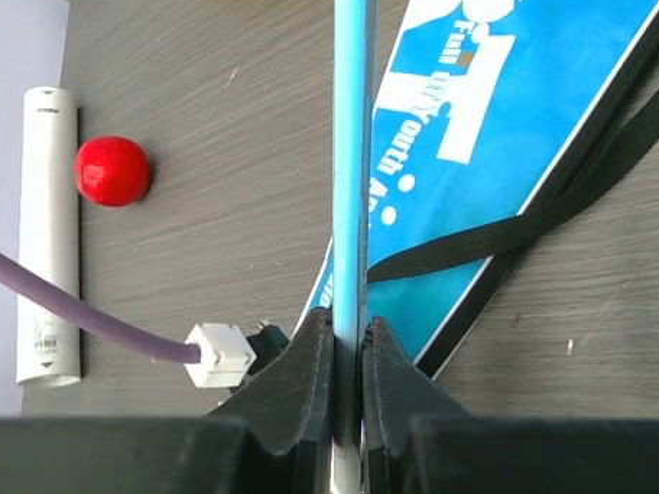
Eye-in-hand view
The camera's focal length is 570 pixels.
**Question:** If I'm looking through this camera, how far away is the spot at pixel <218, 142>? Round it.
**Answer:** 57 cm, roughly.

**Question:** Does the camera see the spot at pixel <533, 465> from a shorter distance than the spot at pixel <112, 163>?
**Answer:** Yes.

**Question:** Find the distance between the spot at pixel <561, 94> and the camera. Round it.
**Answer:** 31 cm or so.

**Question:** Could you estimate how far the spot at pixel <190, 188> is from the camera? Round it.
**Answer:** 59 cm.

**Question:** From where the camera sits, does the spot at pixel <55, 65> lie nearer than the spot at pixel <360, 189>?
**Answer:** No.

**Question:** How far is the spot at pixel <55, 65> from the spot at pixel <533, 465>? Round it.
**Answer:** Just about 108 cm.

